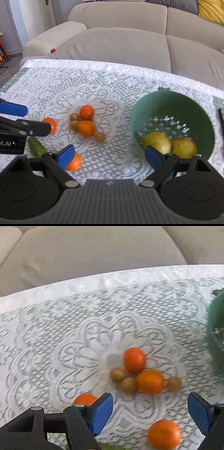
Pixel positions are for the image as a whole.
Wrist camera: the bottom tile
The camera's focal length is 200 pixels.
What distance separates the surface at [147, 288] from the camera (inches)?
Around 18.8 in.

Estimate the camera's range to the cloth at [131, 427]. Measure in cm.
About 28.3 cm.

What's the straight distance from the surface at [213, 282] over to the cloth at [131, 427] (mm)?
426 mm or so.

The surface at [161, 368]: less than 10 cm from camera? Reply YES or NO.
NO

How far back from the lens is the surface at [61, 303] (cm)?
Approximately 47.9 cm.

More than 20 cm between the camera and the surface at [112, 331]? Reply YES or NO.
YES

